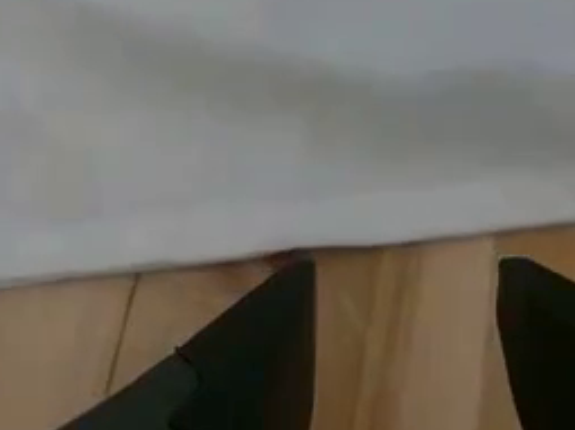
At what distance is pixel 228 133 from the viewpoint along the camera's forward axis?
0.168 metres

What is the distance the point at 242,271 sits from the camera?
162 millimetres

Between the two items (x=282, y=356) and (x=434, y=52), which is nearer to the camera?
(x=282, y=356)

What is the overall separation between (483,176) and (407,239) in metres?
0.025

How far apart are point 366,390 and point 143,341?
0.158 ft

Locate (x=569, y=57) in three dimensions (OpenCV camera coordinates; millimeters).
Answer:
(73, -41, 181)

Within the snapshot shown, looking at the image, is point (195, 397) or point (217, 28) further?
point (217, 28)

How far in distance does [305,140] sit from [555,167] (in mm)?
62

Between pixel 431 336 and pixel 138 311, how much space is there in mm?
64

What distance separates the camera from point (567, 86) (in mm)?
179

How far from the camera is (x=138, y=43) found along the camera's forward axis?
6.74 inches

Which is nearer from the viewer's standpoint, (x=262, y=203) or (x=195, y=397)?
(x=195, y=397)

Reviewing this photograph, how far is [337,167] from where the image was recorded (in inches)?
6.64

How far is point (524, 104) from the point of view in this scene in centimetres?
17.7

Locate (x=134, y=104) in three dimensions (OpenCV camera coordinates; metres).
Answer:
(-0.035, -0.025, 0.168)

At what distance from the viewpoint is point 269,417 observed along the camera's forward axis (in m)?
0.072

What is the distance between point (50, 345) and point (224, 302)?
3.6 cm

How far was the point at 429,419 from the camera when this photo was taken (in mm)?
158

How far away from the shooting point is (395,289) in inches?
6.43

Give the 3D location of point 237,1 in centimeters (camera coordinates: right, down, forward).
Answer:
(-1.2, -5.2, 17.6)

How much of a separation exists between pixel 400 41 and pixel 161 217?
0.236 feet
